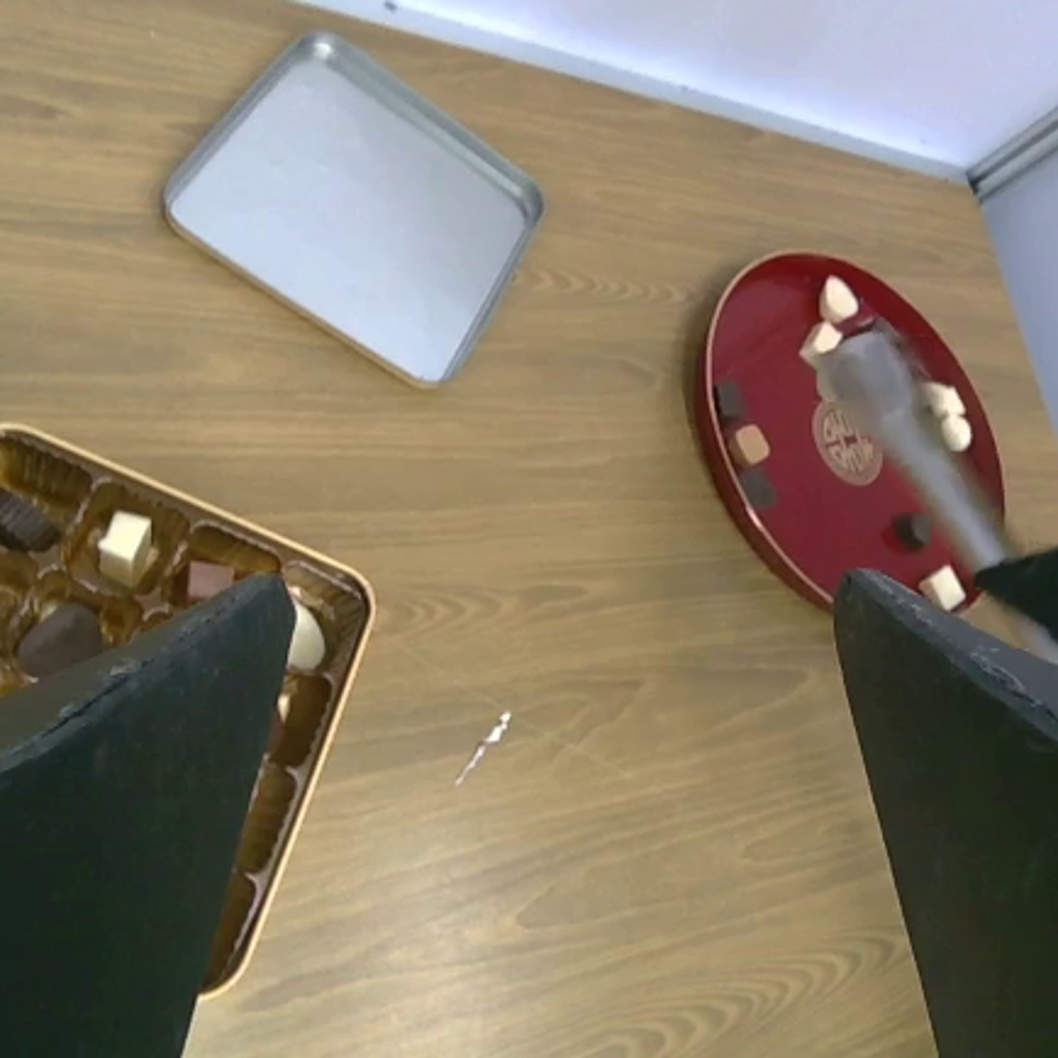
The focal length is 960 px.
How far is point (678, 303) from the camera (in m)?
0.686
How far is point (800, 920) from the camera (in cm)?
56.1
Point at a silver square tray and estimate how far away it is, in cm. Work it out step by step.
Location: (335, 191)
Opposite edges: (228, 114), (497, 294)
Apparent size = sqrt((497 - 228)^2 + (294 - 114)^2) = 324 px
True size: about 18.8 cm
Depth = focal length * true size / apparent size = 960 * 18.8 / 324 = 55.7 cm
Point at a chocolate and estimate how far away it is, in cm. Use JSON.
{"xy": [15, 522], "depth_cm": 39.6}
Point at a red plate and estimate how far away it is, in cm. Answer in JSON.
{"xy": [817, 508], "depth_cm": 67.9}
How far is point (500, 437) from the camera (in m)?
0.571
